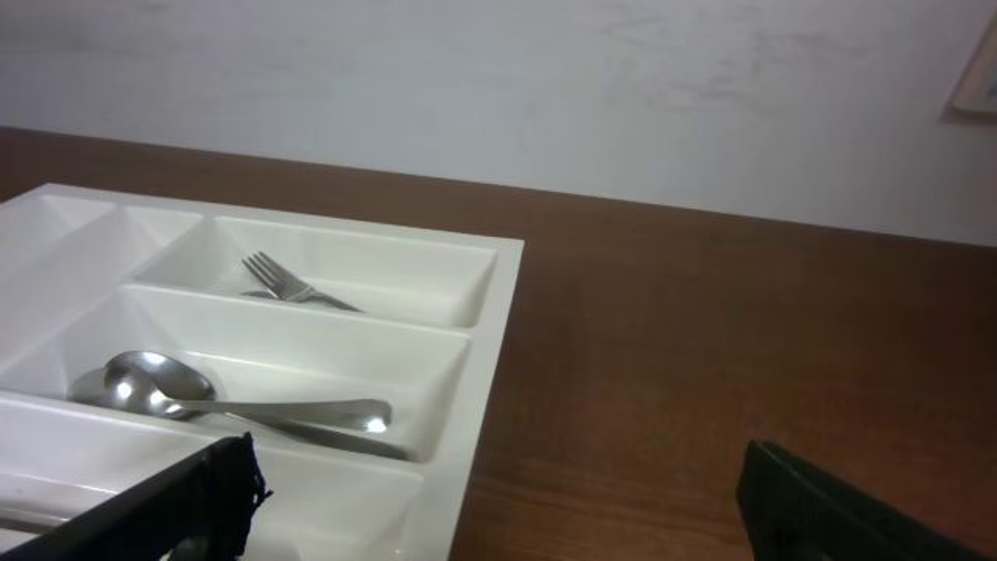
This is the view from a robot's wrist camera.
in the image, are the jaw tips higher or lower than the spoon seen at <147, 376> Lower
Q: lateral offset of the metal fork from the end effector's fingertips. Left: 18.6 centimetres
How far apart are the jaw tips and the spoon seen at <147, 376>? 29.9 centimetres
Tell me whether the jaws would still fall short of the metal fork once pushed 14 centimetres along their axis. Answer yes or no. Yes
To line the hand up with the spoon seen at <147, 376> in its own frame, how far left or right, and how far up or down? Left: 21.2 centimetres; down: 11.0 centimetres
